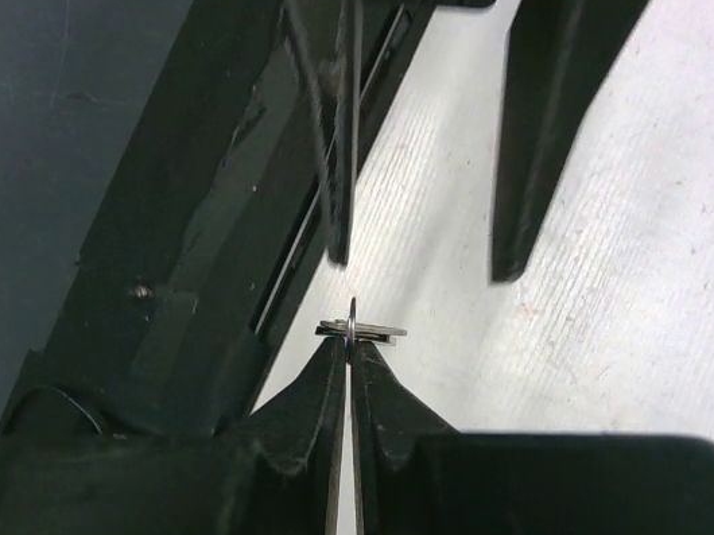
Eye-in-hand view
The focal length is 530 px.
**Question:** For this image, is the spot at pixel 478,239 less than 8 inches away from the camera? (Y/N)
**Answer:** N

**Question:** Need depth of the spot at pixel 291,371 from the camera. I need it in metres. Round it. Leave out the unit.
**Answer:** 0.33

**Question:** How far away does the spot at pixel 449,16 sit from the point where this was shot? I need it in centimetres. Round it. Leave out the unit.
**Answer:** 34

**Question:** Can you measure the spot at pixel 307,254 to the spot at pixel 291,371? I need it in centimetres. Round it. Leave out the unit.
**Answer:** 7

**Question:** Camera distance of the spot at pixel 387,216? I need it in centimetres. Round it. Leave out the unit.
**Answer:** 33

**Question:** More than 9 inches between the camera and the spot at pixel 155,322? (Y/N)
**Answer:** Y

